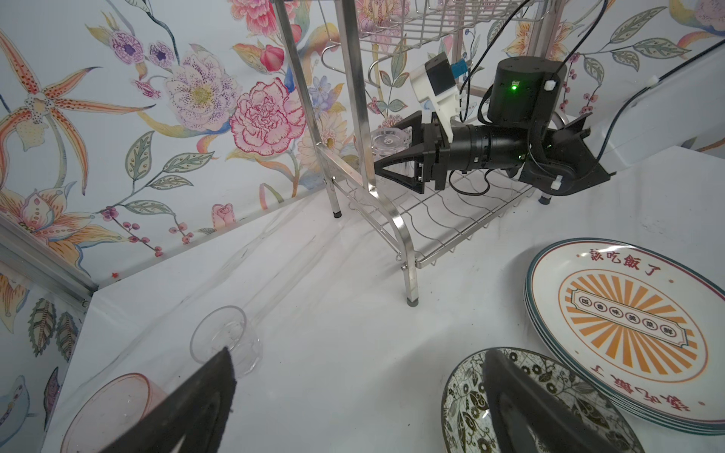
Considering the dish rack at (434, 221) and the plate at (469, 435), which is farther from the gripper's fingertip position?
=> The dish rack.
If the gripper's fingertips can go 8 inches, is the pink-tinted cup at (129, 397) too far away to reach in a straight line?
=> Yes.
